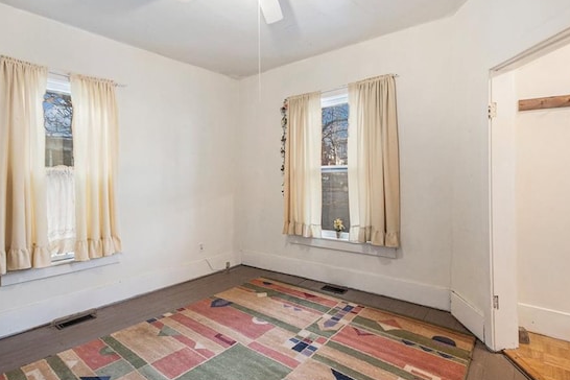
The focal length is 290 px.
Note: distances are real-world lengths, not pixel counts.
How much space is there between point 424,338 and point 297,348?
3.39ft

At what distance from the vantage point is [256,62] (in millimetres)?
3749

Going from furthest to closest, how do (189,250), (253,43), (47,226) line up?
1. (189,250)
2. (253,43)
3. (47,226)

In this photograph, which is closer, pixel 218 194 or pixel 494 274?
pixel 494 274

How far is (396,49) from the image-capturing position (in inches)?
119

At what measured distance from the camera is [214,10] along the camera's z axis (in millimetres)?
2522

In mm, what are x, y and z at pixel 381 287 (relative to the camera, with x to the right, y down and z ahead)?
(1056, 1064, 3197)

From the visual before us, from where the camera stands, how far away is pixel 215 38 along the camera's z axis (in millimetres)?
3045

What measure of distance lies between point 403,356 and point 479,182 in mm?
1467

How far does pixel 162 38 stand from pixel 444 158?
10.4 ft

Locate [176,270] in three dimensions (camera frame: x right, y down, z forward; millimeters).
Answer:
(-1377, 1021, 3652)

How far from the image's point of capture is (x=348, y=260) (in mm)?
3439

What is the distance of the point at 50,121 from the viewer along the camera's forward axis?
2.70m

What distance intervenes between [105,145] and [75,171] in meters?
0.38

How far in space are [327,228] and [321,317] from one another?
4.11 feet

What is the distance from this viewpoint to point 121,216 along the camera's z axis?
3166mm

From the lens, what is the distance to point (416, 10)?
8.54 feet

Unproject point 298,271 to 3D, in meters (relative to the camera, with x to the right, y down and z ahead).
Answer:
(0.17, 1.08, 3.85)

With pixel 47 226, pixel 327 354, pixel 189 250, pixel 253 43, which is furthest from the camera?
pixel 189 250

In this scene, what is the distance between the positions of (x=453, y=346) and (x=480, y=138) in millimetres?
1632

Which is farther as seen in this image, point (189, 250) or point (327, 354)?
point (189, 250)

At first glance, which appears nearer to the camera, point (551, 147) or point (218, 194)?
point (551, 147)

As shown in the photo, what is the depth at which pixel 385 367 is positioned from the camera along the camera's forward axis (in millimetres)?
2000
